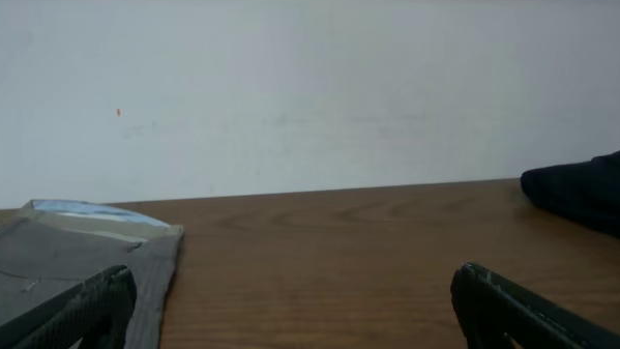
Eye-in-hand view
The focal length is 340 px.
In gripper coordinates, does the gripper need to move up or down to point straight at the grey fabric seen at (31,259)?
Down.
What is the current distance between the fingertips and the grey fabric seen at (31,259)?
15.5 inches.
